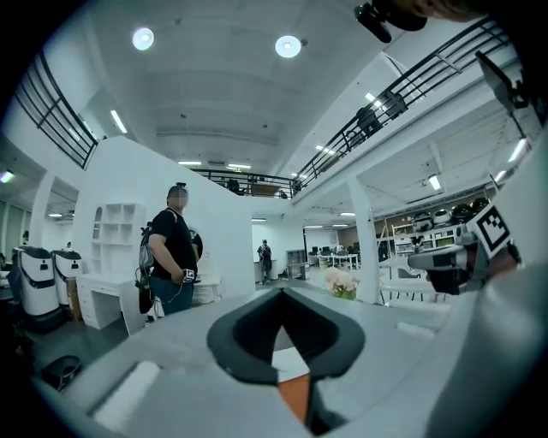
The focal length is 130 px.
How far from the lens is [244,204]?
2.29 meters

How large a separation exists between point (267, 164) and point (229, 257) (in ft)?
20.60

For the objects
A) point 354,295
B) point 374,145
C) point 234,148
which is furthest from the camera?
point 234,148

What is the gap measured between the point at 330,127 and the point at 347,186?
148.12 inches

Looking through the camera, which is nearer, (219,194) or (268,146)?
(219,194)

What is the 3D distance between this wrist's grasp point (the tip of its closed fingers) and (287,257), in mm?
5168

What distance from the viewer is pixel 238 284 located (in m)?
1.97

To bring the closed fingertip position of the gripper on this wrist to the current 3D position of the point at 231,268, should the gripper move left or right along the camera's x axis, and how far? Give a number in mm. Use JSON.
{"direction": "left", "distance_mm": 766}

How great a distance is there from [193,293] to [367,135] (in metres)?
4.03

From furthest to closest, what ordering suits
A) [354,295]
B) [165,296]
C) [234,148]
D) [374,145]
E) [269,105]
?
[234,148]
[269,105]
[374,145]
[165,296]
[354,295]

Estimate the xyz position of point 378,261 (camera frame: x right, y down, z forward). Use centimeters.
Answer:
(171.0, 65.1, 185.4)

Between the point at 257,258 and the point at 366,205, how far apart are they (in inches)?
151.63

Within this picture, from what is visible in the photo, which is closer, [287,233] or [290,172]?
[287,233]

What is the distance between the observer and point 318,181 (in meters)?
3.03

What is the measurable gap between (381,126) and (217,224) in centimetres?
356.1

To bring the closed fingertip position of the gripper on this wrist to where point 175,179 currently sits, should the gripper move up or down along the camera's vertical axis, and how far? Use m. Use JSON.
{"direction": "up", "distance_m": 0.820}

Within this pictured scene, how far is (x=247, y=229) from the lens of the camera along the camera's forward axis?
2.23 metres

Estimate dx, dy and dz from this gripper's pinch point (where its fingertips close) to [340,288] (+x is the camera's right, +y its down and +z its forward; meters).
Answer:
(0.186, 0.151, 0.247)

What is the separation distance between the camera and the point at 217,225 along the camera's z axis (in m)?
2.01

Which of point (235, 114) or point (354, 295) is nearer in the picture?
point (354, 295)

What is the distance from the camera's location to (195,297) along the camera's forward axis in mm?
1357

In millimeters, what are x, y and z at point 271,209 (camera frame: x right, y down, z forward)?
(-219, -493, 4417)

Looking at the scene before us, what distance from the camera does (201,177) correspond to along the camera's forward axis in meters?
2.03

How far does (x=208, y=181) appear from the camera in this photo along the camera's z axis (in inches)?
81.45

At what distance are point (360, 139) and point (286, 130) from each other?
358.8cm

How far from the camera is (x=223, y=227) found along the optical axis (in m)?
2.05

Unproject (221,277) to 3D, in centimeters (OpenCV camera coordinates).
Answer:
(-90.3, 86.2, 187.1)
